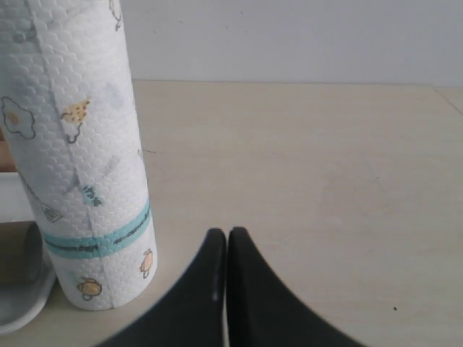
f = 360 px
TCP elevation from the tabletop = 17.1 cm.
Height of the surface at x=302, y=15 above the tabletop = 12.3 cm.
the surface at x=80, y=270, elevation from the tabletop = 4.9 cm.
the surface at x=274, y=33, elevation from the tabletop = 9.3 cm.
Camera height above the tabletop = 26.6 cm.
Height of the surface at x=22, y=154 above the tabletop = 14.6 cm.
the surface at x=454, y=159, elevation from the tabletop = 0.0 cm.
